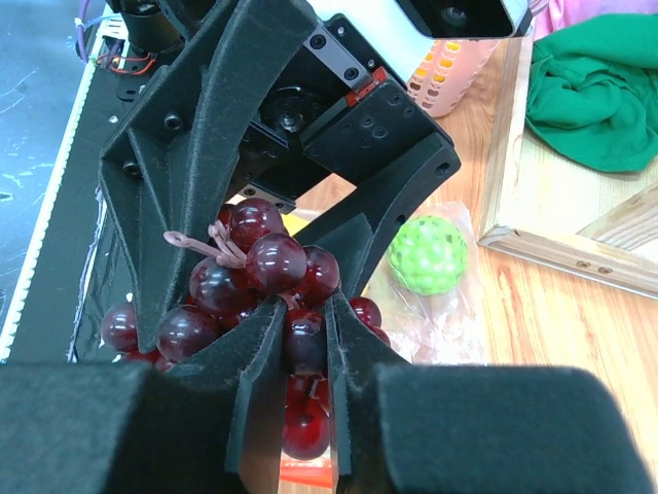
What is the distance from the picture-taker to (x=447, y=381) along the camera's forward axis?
33 millimetres

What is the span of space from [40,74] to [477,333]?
597mm

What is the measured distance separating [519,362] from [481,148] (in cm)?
26.3

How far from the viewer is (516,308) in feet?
1.393

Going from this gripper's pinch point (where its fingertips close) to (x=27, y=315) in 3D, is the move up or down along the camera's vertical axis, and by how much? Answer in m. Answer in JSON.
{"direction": "down", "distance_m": 0.048}

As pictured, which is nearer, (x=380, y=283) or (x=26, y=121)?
(x=380, y=283)

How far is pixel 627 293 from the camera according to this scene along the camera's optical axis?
442mm

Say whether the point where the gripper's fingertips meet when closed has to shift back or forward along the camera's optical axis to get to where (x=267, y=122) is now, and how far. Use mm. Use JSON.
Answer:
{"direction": "forward", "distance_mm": 22}

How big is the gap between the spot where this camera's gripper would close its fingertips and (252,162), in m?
0.068

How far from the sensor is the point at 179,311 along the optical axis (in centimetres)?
12.3

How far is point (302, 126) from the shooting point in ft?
0.581

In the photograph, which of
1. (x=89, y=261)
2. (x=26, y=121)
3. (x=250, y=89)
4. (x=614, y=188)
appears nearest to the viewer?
(x=250, y=89)

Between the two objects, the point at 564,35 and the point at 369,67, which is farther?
the point at 564,35

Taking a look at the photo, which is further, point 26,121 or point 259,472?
point 26,121

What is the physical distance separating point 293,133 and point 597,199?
0.462 metres

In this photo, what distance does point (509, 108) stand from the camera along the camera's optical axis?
480mm

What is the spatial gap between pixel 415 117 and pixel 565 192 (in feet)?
1.323

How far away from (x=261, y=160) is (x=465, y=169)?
1.232ft

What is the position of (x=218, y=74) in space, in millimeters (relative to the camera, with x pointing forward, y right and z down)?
(116, -31, -49)

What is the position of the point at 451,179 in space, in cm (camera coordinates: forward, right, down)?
(48.3, 15.2, -7.8)

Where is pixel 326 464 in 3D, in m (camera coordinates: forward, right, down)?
(0.286, 0.000, 0.158)

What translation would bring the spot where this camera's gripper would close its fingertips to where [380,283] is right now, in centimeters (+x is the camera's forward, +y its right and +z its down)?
(27.2, 6.4, 2.1)

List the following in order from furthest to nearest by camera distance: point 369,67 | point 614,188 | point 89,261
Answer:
point 614,188 > point 89,261 > point 369,67

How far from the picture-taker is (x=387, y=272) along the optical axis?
0.425m

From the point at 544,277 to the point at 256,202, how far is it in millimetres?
411

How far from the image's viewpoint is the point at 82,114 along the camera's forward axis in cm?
47.1

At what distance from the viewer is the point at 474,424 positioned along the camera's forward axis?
1.22 inches
